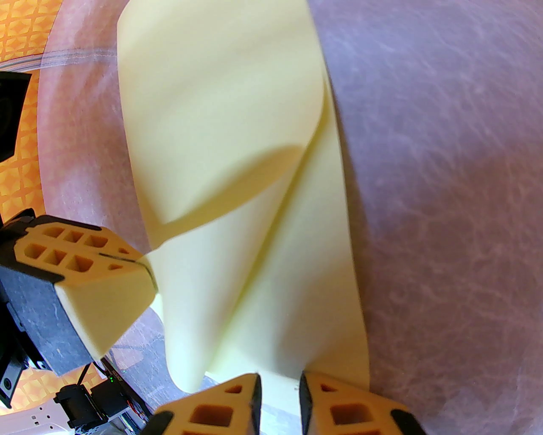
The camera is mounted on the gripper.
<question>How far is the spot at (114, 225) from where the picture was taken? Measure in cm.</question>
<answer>15.6 centimetres</answer>
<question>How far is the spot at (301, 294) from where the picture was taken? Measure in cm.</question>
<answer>7.6 centimetres</answer>
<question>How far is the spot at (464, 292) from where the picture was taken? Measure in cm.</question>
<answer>4.9 centimetres</answer>
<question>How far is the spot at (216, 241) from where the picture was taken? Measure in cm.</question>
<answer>7.8 centimetres</answer>
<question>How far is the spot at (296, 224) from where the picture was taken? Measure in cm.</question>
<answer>7.0 centimetres</answer>
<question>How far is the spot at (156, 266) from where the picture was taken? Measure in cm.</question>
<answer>9.9 centimetres</answer>
